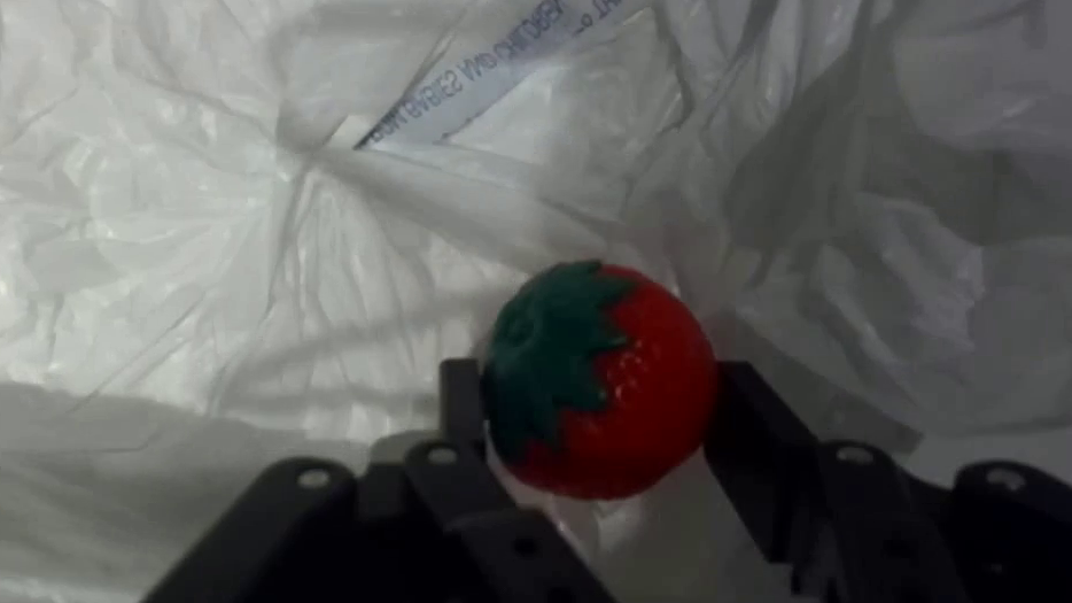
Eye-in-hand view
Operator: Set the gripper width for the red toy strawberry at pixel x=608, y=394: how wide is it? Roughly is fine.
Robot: 4cm.
